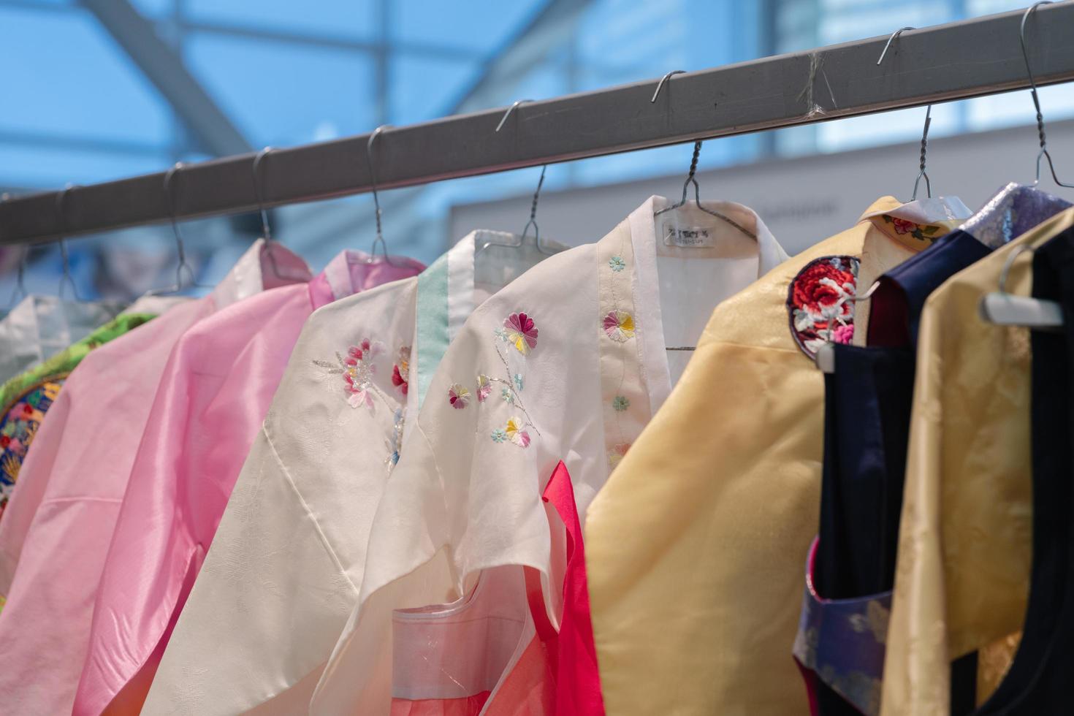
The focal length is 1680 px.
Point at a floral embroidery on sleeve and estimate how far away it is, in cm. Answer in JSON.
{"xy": [510, 379], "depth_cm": 121.6}
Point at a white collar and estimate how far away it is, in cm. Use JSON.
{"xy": [651, 290], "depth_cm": 127.0}
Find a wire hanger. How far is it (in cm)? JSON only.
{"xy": [926, 119], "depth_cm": 123.0}
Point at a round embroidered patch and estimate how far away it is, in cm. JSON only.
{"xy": [823, 303], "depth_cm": 114.0}
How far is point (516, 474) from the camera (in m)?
1.167
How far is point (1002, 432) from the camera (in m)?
0.985
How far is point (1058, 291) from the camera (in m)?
0.968
